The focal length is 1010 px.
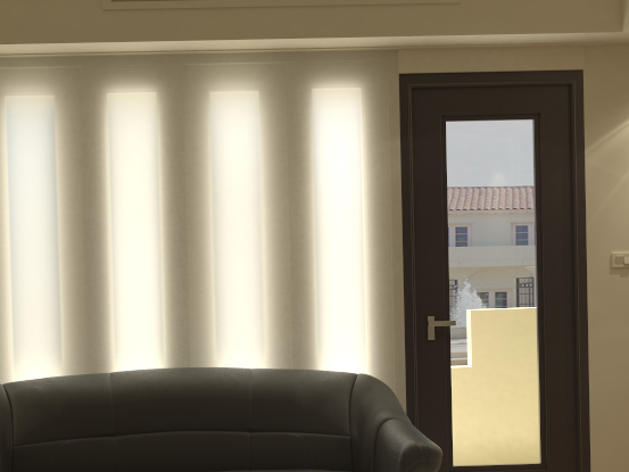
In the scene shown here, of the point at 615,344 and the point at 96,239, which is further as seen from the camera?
the point at 615,344

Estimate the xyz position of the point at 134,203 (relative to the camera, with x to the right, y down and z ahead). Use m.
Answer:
(-0.96, -0.18, 5.36)

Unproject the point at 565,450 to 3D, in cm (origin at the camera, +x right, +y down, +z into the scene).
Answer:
(138, 119, 568)

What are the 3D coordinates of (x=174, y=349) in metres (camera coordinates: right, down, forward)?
(-0.75, 0.61, 5.37)

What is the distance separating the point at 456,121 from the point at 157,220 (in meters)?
1.73

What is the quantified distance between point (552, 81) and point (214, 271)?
2109 millimetres

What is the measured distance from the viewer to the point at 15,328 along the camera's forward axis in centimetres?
526

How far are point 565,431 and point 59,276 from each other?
114 inches

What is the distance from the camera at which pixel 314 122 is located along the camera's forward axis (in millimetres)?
5501

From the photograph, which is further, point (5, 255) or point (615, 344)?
point (615, 344)

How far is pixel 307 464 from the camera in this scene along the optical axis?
4997mm

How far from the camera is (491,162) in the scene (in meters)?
5.70

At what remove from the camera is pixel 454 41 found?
5471 mm

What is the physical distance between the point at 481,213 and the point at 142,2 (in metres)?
2.15

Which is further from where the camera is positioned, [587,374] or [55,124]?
[587,374]

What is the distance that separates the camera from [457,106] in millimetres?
5650

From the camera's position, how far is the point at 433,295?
221 inches

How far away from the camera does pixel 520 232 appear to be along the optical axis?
571 centimetres

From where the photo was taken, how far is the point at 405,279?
18.3ft

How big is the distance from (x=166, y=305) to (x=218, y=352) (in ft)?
1.24

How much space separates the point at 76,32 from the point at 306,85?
4.12 ft
